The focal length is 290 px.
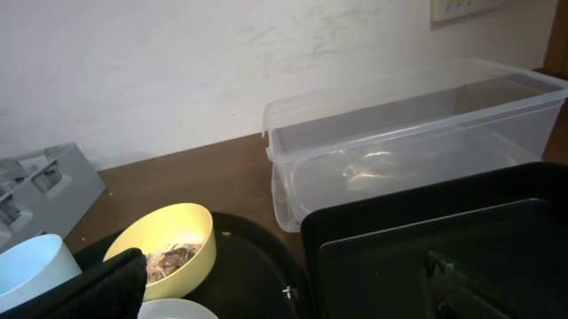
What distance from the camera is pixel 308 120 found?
0.459 meters

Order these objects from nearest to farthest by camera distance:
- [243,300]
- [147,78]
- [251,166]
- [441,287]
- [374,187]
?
1. [441,287]
2. [243,300]
3. [374,187]
4. [251,166]
5. [147,78]

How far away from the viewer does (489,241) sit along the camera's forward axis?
0.275 m

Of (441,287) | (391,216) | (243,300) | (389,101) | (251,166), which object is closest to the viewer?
(441,287)

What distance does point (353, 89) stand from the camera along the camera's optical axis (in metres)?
0.447

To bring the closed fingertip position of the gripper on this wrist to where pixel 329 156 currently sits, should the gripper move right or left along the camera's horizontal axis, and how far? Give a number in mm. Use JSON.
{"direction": "right", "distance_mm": 49}

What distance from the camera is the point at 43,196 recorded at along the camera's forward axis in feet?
1.417

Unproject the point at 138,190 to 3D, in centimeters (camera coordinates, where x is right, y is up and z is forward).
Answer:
(-26.5, -6.0, 53.1)

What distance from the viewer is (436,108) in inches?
18.60

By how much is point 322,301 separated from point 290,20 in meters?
0.470

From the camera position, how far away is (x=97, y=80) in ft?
1.833

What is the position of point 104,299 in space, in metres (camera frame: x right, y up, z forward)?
(-0.046, -0.037, 0.074)

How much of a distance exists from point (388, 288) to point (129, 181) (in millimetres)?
515

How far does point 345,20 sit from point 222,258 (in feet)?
1.521

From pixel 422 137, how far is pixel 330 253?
15.3 cm

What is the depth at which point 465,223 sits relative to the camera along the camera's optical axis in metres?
0.300

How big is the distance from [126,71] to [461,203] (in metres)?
0.593

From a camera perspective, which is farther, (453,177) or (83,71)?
(83,71)

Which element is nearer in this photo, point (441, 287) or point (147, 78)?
point (441, 287)

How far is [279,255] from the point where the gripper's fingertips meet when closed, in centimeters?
21.8

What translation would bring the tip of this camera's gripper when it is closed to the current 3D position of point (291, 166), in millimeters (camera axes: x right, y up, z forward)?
(10, 27, 201)

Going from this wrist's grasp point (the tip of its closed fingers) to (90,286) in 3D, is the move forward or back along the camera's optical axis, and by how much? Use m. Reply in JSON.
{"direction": "back", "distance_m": 0.026}

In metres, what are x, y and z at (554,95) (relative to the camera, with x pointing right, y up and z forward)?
(0.270, 0.063, 0.282)

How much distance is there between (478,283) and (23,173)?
725 millimetres

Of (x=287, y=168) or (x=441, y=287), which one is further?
(x=287, y=168)

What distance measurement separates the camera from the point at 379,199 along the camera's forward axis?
0.306m

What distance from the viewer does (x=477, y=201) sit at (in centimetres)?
31.0
